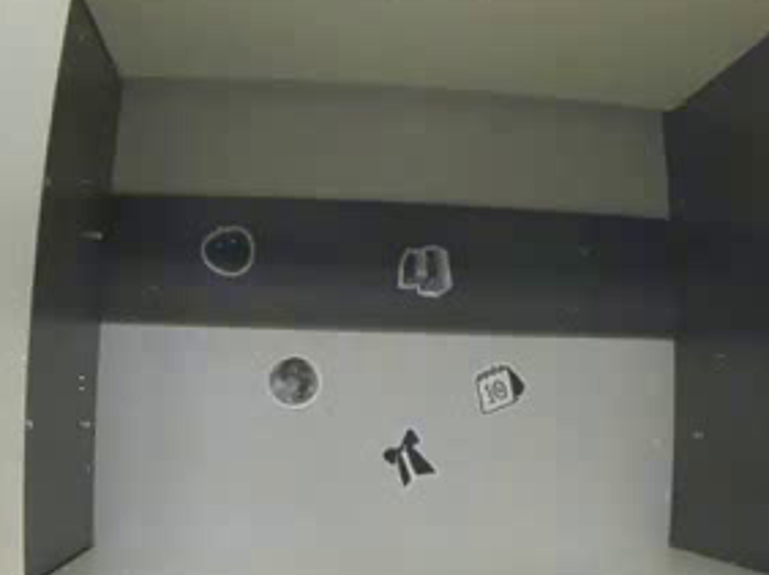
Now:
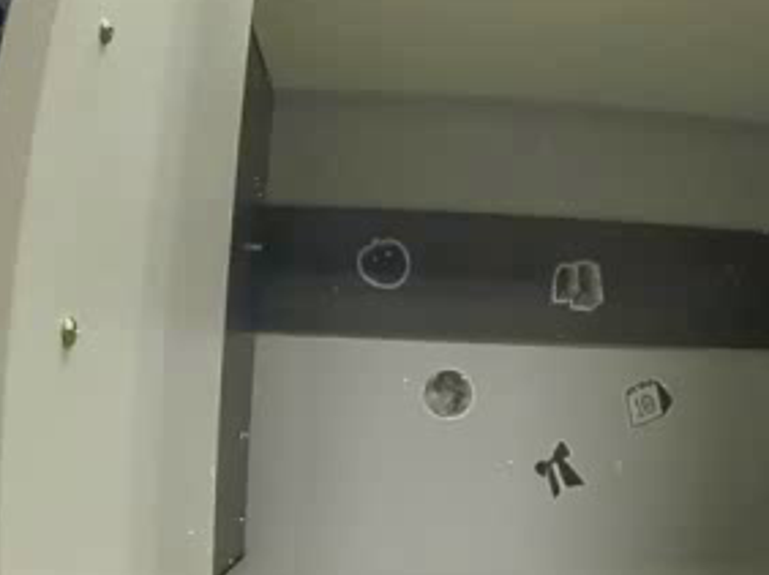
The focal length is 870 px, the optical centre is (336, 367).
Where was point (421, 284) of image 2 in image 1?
[266, 272]
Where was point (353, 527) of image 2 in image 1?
[198, 516]
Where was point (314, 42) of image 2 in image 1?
[162, 30]
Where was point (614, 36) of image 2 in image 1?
[459, 16]
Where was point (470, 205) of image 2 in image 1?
[315, 191]
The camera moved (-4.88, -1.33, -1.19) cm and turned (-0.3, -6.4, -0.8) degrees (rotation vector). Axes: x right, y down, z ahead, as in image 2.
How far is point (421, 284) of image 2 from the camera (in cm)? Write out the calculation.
Same point in image 1: (266, 272)
Lens distortion: too large to triangulate
Estimated depth ≈ 70.0 cm
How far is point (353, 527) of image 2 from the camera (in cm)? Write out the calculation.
Same point in image 1: (198, 516)
Lens distortion: too large to triangulate
Estimated depth ≈ 69.5 cm
